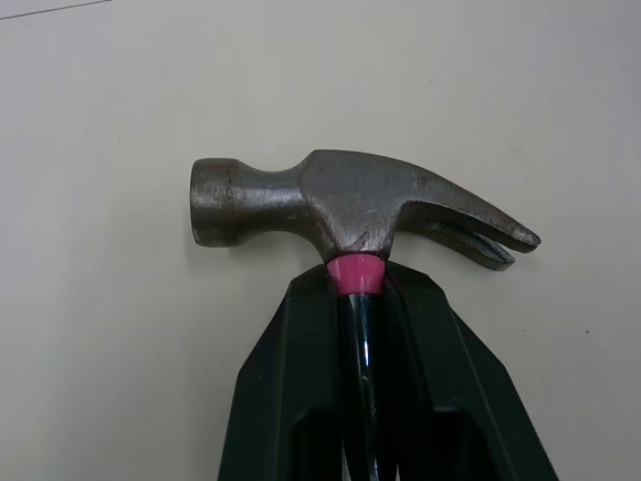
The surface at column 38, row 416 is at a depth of 99 mm.
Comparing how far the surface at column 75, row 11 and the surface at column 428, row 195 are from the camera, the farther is the surface at column 75, row 11.
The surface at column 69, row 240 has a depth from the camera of 115 mm.
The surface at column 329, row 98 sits 132 mm from the camera.
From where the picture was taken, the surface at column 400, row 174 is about 94 mm away.
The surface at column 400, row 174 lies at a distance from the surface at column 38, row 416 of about 99 mm.
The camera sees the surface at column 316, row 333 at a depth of 66 mm.
